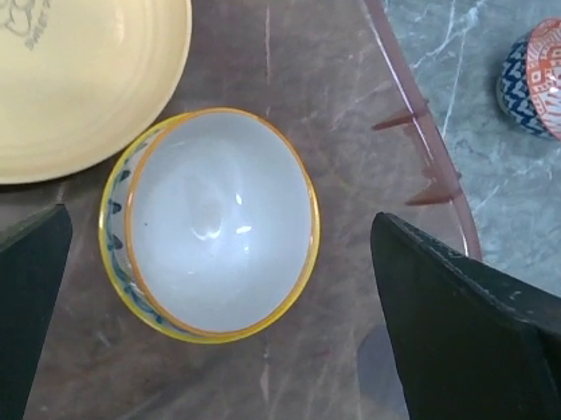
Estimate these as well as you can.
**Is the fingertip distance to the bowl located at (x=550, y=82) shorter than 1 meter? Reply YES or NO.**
YES

